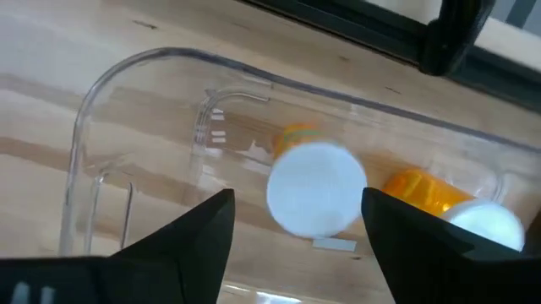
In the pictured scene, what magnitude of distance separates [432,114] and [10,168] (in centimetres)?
28.9

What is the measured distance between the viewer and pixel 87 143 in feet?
0.600

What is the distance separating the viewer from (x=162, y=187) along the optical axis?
19.2 cm

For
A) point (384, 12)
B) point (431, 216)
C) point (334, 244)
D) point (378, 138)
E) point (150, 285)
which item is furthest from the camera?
point (334, 244)

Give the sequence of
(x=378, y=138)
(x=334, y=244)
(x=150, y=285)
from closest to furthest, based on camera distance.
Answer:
1. (x=150, y=285)
2. (x=378, y=138)
3. (x=334, y=244)

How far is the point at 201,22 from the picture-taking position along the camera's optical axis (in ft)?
0.544

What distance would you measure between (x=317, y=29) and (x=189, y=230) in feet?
0.481

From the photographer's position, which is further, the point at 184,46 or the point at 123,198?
the point at 123,198

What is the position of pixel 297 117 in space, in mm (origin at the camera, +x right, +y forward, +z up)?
(14, 182, 23)

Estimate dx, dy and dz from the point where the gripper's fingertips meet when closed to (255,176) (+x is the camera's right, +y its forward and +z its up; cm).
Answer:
(-2.5, 8.3, 0.1)

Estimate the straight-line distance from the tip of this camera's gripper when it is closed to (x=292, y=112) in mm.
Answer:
85

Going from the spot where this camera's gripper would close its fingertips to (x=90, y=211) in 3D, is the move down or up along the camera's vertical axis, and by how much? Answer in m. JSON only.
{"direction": "down", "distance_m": 0.025}

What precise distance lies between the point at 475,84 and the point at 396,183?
0.082m

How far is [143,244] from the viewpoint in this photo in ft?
0.205

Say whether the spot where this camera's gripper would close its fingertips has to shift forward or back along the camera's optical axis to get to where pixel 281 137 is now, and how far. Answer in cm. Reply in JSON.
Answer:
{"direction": "forward", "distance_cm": 7.5}

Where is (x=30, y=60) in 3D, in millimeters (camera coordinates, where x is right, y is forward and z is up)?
(-153, 169, 57)

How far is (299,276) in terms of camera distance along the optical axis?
0.214 metres

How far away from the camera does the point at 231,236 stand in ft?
0.323

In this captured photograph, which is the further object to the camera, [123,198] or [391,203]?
[123,198]

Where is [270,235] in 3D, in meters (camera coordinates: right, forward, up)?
(-0.005, 0.204, -0.062)

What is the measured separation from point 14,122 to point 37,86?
0.098 feet

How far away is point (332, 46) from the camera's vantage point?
0.172 metres

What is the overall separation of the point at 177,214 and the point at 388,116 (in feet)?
0.536

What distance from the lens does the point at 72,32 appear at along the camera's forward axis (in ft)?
0.542

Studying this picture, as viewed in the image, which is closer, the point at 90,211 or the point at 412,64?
the point at 412,64

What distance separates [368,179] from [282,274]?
3.91 inches

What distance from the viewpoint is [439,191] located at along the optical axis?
0.168m
